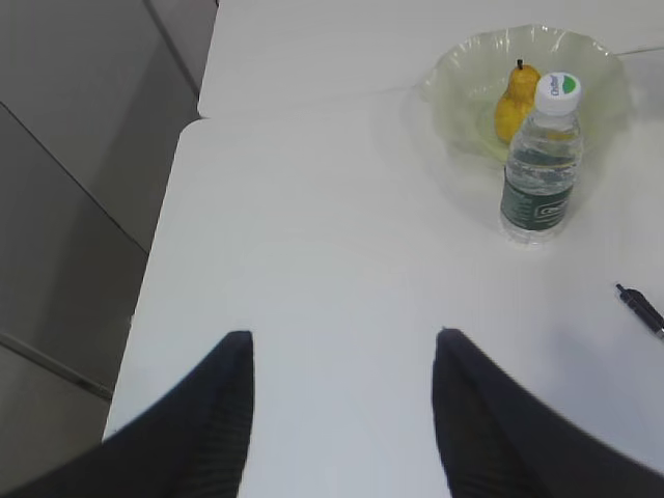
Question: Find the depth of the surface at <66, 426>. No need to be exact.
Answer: ~99 centimeters.

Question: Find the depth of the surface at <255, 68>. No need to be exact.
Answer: ~78 centimeters.

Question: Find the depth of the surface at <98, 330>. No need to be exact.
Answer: ~113 centimeters.

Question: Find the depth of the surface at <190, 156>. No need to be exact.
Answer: ~69 centimeters.

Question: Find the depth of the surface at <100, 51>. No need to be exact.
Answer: ~110 centimeters.

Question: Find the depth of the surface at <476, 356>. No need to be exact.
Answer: ~10 centimeters.

